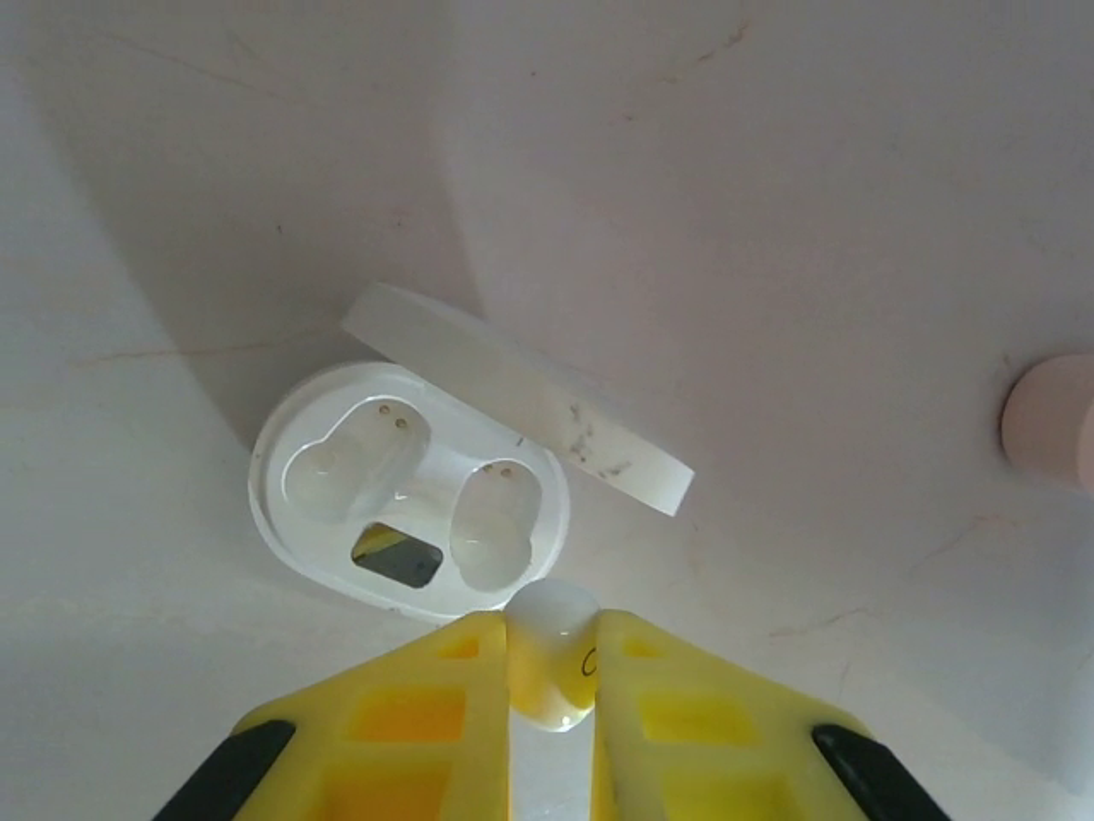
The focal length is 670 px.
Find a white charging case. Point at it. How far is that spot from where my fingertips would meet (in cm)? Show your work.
Where the fingertips would meet: pixel (553, 651), depth ≈ 9.4 cm
White charging case: pixel (438, 445), depth ≈ 11.6 cm
Forward = object depth − fingertip depth = 11.6 − 9.4 = 2.2 cm
Right of the fingertips ≈ -1.9 cm
Down from the fingertips ≈ -2.8 cm
Distance = √(forward² + right² + down²) = √(2.2² + (-1.9)² + (-2.8)²) = 4.0 cm
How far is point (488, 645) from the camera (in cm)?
8.1
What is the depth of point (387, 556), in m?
0.116
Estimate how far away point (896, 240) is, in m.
0.171
